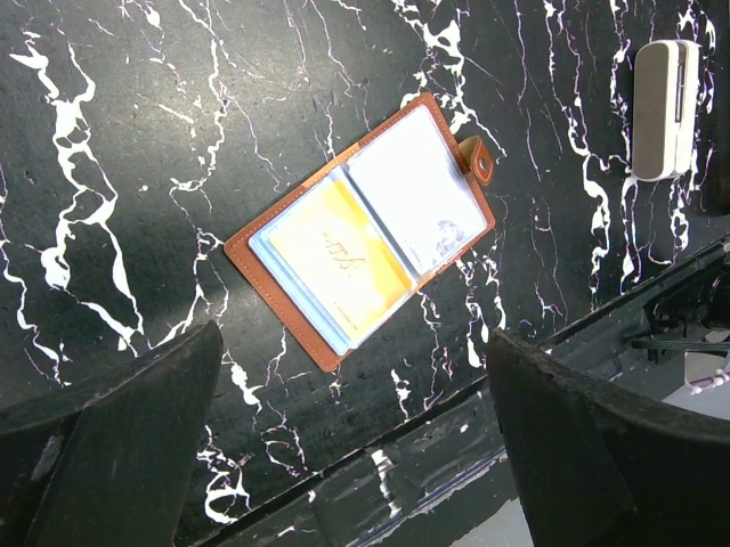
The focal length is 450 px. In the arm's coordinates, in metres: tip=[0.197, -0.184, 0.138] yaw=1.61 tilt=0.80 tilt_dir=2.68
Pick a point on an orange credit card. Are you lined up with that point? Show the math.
Orange credit card: at (331, 256)
Spot straight below the gripper: (261, 273)
Gap right in the image ≈ 0.040 m
Gap up in the image ≈ 0.007 m
Image right, in the arm's axes = (cos(yaw), sin(yaw)) = (cos(1.61), sin(1.61)) = (-0.039, 0.999)
Image up, in the arm's axes = (-sin(yaw), cos(yaw)) = (-0.999, -0.039)
Move = gap right · image right + gap up · image up = 0.040 · (-0.039, 0.999) + 0.007 · (-0.999, -0.039) = (-0.009, 0.040) m
Target = tip + move = (0.197, -0.184) + (-0.009, 0.040) = (0.188, -0.144) m
Length of the move = √((-0.009)² + 0.040²) = 0.041 m
Lined up (within 0.02 m)? 0.041 ≥ 0.02, so no
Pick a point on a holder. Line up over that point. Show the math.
Holder: at (363, 234)
Spot straight below the gripper: (261, 273)
Gap right in the image ≈ 0.061 m
Gap up in the image ≈ 0.020 m
Image right, in the arm's axes = (cos(yaw), sin(yaw)) = (cos(1.61), sin(1.61)) = (-0.039, 0.999)
Image up, in the arm's axes = (-sin(yaw), cos(yaw)) = (-0.999, -0.039)
Move = gap right · image right + gap up · image up = 0.061 · (-0.039, 0.999) + 0.020 · (-0.999, -0.039) = (-0.022, 0.060) m
Target = tip + move = (0.197, -0.184) + (-0.022, 0.060) = (0.175, -0.124) m
Length of the move = √((-0.022)² + 0.060²) = 0.064 m
Lined up already (within 0.02 m)? 0.064 ≥ 0.02, so no
